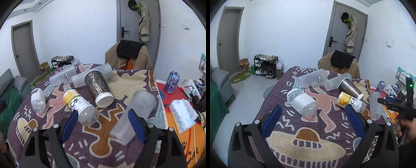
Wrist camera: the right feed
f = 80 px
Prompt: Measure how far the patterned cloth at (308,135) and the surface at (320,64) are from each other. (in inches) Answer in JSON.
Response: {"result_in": 39.7}

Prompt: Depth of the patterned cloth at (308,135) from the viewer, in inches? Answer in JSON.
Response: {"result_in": 7.9}

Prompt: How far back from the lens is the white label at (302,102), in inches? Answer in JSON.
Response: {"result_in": 9.6}

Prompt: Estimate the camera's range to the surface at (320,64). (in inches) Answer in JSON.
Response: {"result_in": 43.7}

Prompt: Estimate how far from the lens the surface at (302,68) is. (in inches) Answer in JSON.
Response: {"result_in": 21.1}

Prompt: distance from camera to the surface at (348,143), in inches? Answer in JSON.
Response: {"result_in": 7.3}

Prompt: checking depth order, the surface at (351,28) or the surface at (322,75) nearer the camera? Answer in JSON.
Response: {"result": "surface at (322,75)"}

